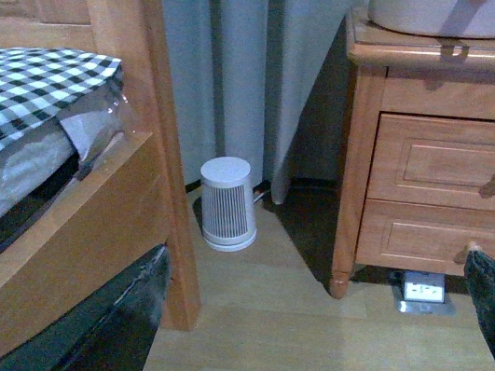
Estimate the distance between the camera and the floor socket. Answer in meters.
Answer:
0.735 m
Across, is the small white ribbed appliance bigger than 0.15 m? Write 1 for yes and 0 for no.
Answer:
0
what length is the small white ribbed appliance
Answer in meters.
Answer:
0.220 m
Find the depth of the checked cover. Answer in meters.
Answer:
0.323 m
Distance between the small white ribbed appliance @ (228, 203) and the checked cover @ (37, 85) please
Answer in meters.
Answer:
0.520 m
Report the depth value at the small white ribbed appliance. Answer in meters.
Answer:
0.818 m
